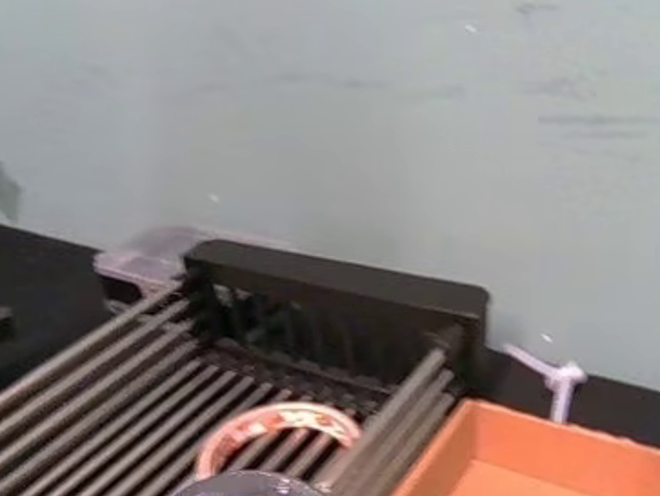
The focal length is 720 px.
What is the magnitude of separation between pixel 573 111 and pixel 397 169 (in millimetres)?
125

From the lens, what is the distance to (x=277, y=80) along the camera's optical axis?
20.56 inches

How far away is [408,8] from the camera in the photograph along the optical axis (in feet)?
1.441

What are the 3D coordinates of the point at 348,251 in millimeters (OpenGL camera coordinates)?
(14, -4, -547)

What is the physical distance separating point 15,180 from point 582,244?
63.0 centimetres

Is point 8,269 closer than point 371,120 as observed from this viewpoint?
No

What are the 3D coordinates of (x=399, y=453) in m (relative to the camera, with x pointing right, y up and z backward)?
(0.033, -0.097, -0.331)

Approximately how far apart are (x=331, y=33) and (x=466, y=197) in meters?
0.137

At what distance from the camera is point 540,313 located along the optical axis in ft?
1.533

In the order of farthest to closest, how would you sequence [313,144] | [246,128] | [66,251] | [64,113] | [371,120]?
[66,251] > [64,113] > [246,128] > [313,144] > [371,120]

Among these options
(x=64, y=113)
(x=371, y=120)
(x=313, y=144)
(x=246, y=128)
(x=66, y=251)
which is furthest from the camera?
(x=66, y=251)

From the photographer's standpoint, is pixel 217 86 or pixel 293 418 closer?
pixel 293 418

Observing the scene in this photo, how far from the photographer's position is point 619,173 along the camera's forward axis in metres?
0.402

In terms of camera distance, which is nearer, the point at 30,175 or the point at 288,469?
the point at 288,469

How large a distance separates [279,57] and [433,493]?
31.5 centimetres

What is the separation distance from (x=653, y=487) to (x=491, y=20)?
0.260 metres

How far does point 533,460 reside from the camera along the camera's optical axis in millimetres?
368

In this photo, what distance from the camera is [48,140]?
0.734m

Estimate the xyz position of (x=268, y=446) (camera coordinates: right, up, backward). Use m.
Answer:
(-0.036, -0.116, -0.407)

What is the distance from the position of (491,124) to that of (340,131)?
113mm

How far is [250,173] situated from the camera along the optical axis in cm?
57.7

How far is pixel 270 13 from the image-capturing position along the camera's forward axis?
50.4 centimetres

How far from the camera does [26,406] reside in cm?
39.0
